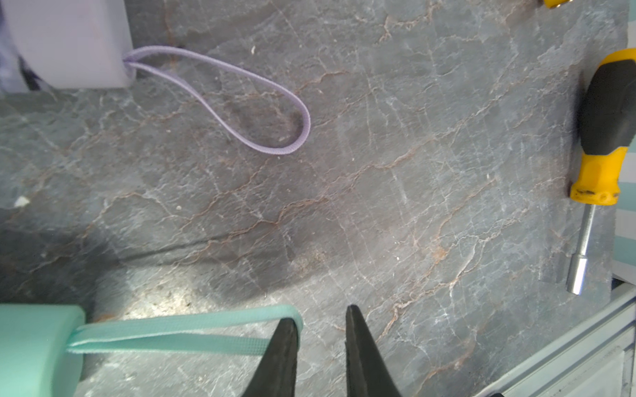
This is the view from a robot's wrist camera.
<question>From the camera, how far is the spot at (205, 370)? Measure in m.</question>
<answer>Approx. 0.124 m</answer>
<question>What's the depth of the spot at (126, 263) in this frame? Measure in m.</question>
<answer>Approx. 0.107 m</answer>
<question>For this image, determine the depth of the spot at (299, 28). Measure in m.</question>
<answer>Approx. 0.117 m</answer>
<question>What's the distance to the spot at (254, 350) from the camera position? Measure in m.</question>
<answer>Approx. 0.124 m</answer>
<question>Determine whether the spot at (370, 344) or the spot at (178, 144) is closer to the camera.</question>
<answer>The spot at (370, 344)</answer>
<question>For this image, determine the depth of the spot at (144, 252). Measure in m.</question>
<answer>Approx. 0.109 m</answer>
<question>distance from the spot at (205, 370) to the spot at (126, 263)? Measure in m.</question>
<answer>Approx. 0.065 m</answer>
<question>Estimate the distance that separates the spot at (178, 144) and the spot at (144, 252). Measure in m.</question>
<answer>Approx. 0.049 m</answer>
